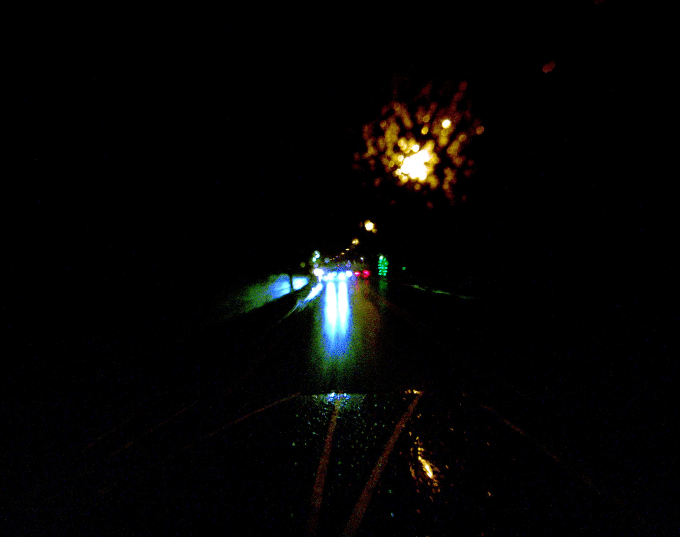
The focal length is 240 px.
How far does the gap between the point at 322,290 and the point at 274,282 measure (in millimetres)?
7697

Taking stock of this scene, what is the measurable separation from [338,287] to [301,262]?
1001 centimetres

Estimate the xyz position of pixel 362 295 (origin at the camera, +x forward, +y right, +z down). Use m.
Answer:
(14.41, 1.30, 1.44)

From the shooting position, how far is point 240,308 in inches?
293

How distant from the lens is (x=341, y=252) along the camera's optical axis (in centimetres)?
5058

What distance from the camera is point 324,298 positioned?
45.7 ft

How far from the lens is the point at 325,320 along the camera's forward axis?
7991 mm

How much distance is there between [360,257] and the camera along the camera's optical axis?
5624cm

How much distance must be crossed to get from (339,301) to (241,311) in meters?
5.67

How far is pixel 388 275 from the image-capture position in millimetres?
33183

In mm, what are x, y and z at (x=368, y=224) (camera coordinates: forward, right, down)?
(18306, 2059, -3562)

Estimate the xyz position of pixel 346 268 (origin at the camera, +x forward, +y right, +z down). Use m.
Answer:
(57.56, 1.25, -0.76)

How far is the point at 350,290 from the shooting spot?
57.3ft

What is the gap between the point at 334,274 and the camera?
30012 millimetres

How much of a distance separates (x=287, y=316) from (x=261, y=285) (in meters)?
2.13

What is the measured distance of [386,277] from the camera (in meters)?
32.7
